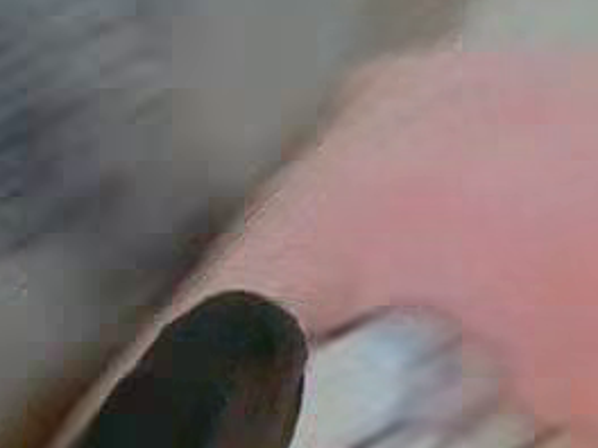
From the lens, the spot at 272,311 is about 102 mm away.
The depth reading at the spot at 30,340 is 219 mm.
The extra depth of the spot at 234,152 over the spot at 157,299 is 59 mm.
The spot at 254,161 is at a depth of 343 mm.
